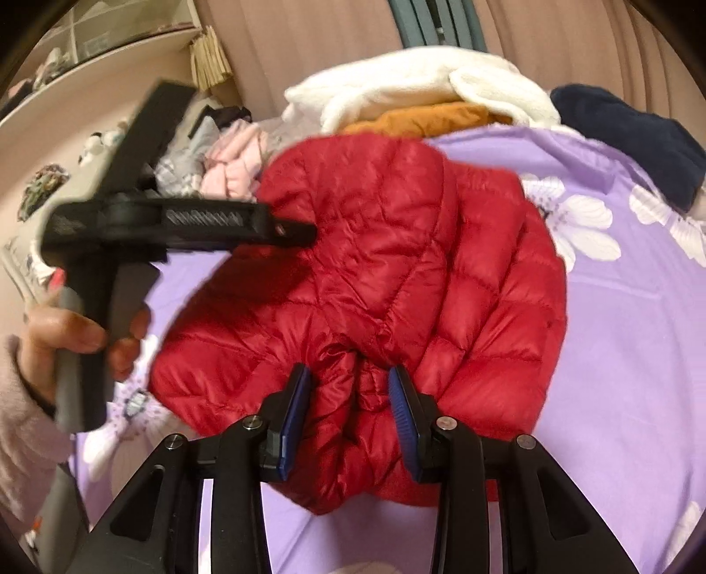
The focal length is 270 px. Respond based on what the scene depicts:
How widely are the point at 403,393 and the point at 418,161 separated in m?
0.120

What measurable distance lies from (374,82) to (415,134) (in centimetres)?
13.6

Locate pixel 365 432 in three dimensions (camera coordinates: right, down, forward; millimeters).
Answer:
(6, 57, 110)

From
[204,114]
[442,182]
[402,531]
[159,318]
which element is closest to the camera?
[402,531]

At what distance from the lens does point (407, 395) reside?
92mm

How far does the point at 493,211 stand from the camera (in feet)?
0.471

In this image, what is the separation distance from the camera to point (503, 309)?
12.3cm

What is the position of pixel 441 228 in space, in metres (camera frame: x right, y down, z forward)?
(0.045, -0.037, 0.128)

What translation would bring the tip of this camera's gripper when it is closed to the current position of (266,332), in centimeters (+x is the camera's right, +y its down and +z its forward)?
(-4.7, -2.1, 0.9)

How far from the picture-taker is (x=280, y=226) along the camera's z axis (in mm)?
147

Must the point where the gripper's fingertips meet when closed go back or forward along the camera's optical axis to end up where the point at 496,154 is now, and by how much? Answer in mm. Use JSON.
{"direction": "forward", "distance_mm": 196}

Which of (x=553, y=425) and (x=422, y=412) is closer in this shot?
(x=422, y=412)

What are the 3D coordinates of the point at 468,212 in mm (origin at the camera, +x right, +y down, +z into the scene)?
(70, -55, 149)

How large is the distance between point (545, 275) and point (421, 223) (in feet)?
0.277

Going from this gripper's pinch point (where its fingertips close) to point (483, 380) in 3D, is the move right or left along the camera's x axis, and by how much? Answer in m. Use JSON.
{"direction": "right", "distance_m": 0.054}

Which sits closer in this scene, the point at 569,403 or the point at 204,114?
the point at 569,403

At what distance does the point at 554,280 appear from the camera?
5.23 inches

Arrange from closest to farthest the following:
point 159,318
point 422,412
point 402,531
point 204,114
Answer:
point 422,412
point 402,531
point 159,318
point 204,114

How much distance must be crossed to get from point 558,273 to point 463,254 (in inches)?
3.00

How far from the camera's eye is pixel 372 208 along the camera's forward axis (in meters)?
0.136

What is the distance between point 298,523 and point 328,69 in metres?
0.701

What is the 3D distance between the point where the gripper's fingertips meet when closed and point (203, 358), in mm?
84

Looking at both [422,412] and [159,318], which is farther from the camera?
[159,318]

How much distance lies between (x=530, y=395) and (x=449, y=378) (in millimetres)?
39

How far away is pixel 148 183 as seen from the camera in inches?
3.74

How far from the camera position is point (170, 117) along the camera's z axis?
0.295ft

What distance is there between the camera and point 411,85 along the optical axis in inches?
14.03
